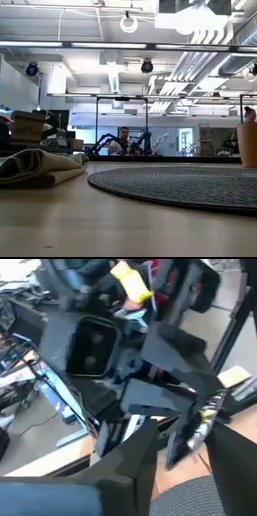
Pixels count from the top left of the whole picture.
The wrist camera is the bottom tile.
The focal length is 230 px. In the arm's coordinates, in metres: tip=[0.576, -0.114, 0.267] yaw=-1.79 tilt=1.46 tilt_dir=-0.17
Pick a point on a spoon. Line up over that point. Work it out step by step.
Spoon: pixel (199, 422)
Spot straight below the gripper: (189, 439)
Error right in the picture: about 0.007 m
Error up in the picture: about 0.006 m
Picture right, in the arm's axes = (cos(yaw), sin(yaw)) = (cos(-1.79), sin(-1.79)) = (-0.217, -0.976)
Picture up, in the arm's axes = (-sin(yaw), cos(yaw)) = (0.976, -0.217)
Move = error right * picture right + error up * picture up = 0.007 * (-0.217, -0.976) + 0.006 * (0.976, -0.217) = (0.004, -0.008) m
New position = tip + move = (0.576, -0.114) + (0.004, -0.008) = (0.580, -0.122) m
Length of the move = sqrt(0.004^2 + (-0.008)^2) = 0.009 m
Lined up already (within 0.02 m)? 0.009 < 0.02, so yes
